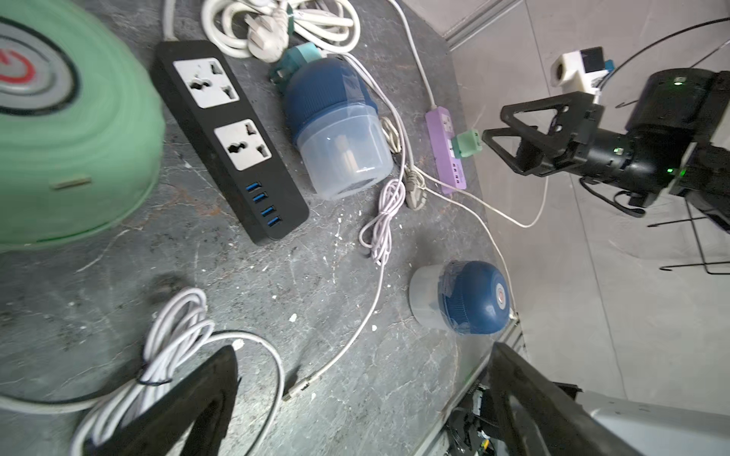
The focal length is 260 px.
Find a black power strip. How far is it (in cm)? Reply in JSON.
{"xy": [191, 73], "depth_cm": 18.9}
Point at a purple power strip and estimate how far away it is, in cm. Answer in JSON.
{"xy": [439, 124], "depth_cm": 49.2}
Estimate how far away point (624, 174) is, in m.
0.301
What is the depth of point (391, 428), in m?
0.300
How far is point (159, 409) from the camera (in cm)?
6.4
